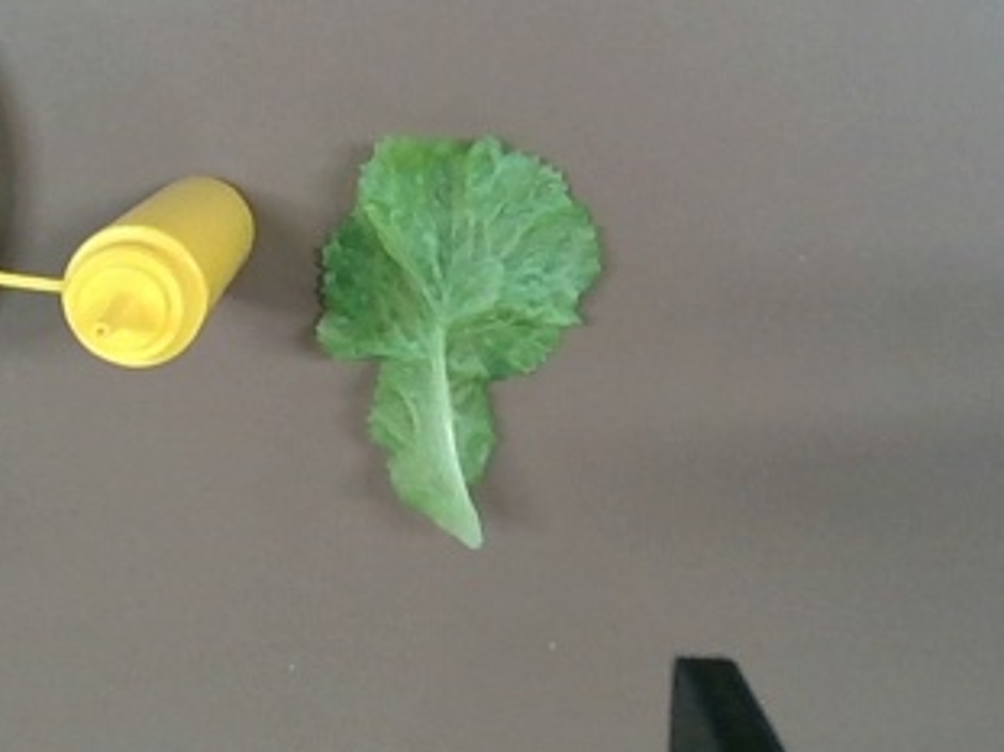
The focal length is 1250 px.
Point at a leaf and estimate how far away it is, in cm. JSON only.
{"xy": [460, 272], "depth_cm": 52.9}
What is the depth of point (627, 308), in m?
0.549
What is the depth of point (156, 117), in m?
0.541
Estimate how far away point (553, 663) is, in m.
0.578
